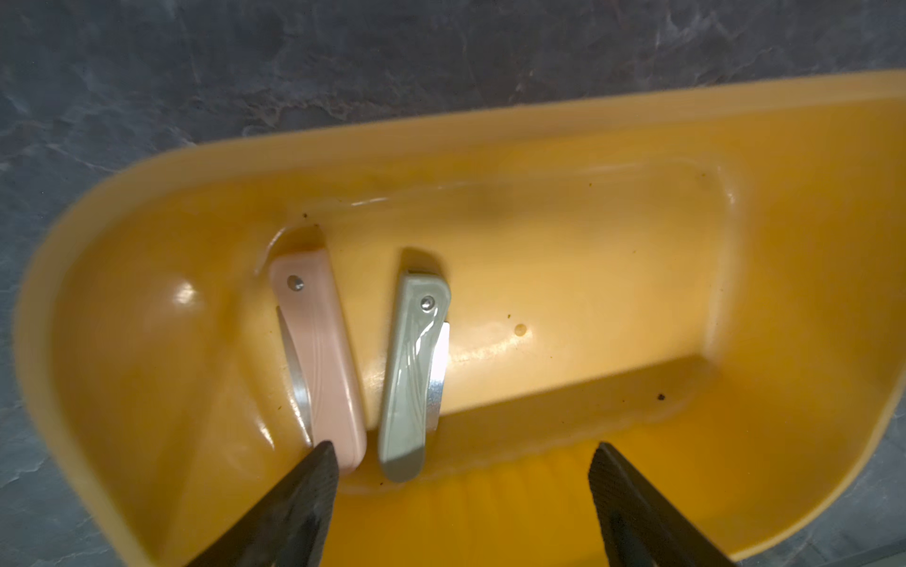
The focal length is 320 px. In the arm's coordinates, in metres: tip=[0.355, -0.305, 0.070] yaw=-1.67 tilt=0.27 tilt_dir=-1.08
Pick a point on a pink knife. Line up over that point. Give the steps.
Pink knife: pixel (318, 353)
Where the gripper would land: (436, 371)
Error right in the picture ≈ -0.046 m
Error up in the picture ≈ 0.015 m
Picture right, in the arm's axes = (cos(yaw), sin(yaw)) = (cos(-1.67), sin(-1.67)) = (-0.099, -0.995)
Picture up, in the arm's axes = (-sin(yaw), cos(yaw)) = (0.995, -0.099)
Move = error right · picture right + error up · picture up = -0.046 · (-0.099, -0.995) + 0.015 · (0.995, -0.099) = (0.019, 0.044) m
New position = tip + move = (0.355, -0.305) + (0.019, 0.044) = (0.374, -0.261) m
Length of the move = √(0.019² + 0.044²) = 0.048 m
Lined up before the move (within 0.02 m)? 0.048 ≥ 0.02, so no
